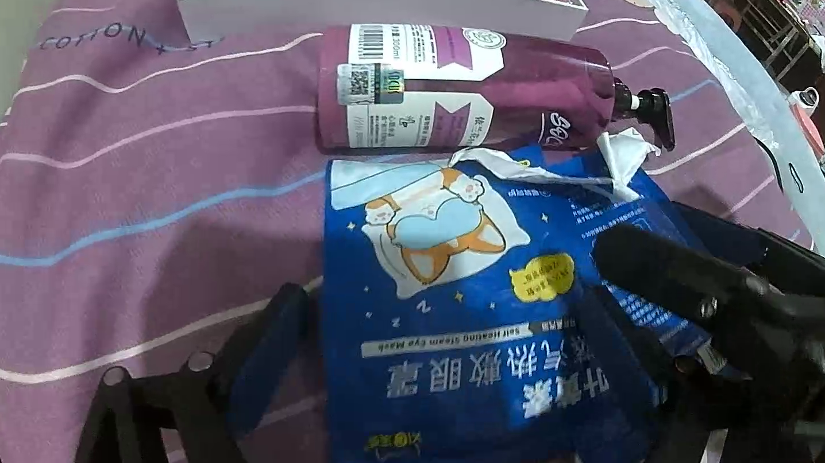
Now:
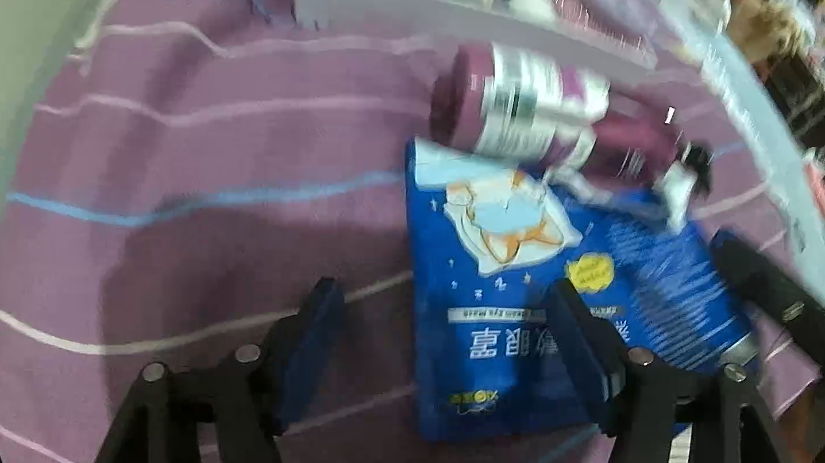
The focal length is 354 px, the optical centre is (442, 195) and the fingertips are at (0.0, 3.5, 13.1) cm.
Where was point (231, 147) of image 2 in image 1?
[116, 179]
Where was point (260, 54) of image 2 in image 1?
[144, 85]
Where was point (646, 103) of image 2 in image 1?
[559, 50]
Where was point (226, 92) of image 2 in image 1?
[113, 129]
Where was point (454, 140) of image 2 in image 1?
[326, 138]
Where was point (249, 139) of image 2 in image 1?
[131, 168]
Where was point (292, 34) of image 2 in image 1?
[179, 59]
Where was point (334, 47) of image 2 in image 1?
[217, 63]
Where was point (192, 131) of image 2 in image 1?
[86, 171]
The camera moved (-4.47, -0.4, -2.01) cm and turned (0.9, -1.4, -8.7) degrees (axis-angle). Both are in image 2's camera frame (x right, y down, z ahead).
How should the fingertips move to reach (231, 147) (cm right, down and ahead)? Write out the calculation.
In image 1: (116, 179)
Lens distortion: too large to triangulate
Depth: about 11.9 cm
Right of the camera: about -8.2 cm
Down from the camera: about -1.9 cm
Offset = (right, down, depth) - fingertips = (-8.2, -1.9, 11.9) - (0.0, 3.5, 13.1) = (-8.2, -5.4, -1.2) cm
Between the fingers? no
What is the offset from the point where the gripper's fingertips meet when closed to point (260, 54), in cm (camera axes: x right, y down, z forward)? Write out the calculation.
In image 1: (144, 85)
Lens distortion: too large to triangulate
Depth: about 14.9 cm
Right of the camera: about -9.1 cm
Down from the camera: about -7.0 cm
Offset = (right, down, depth) - fingertips = (-9.1, -7.0, 14.9) - (0.0, 3.5, 13.1) = (-9.1, -10.5, 1.8) cm
Between the fingers? no
